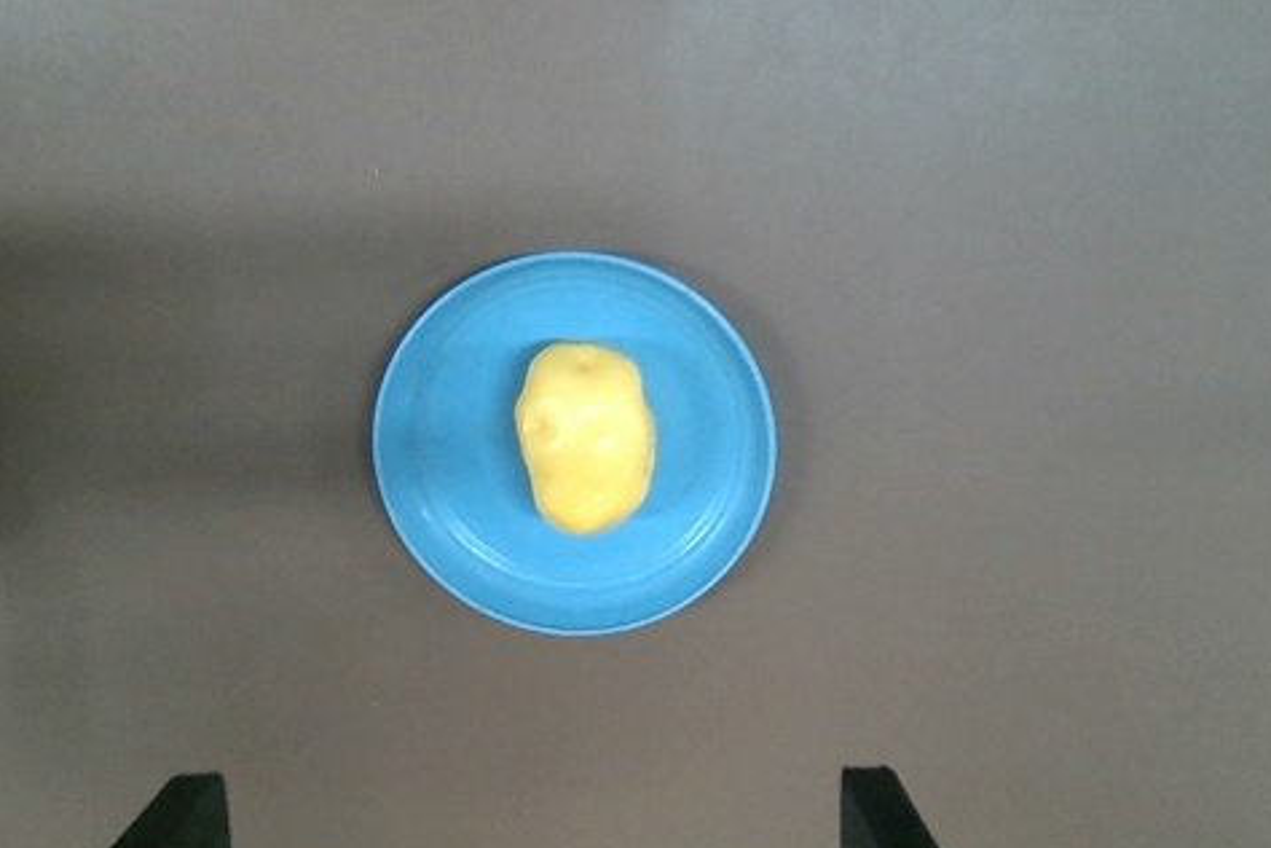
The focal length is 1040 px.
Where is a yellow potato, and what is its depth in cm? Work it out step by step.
Pixel: (583, 417)
Opposite edges: (565, 344), (610, 526)
Size in the image = sqrt((610 - 565)**2 + (526 - 344)**2) = 187 px
Real size ~ 8.8 cm
Distance from the camera = focal length * real size / size in the image = 1040 * 8.8 / 187 = 48.9 cm
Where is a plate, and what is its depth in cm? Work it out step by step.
Pixel: (446, 452)
Opposite edges: (374, 444), (776, 444)
Size in the image = 776 - 374 = 402 px
Real size ~ 19.9 cm
Distance from the camera = focal length * real size / size in the image = 1040 * 19.9 / 402 = 51.5 cm
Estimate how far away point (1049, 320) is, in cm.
50.5
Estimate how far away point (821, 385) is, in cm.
51.8
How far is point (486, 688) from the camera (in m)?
0.574
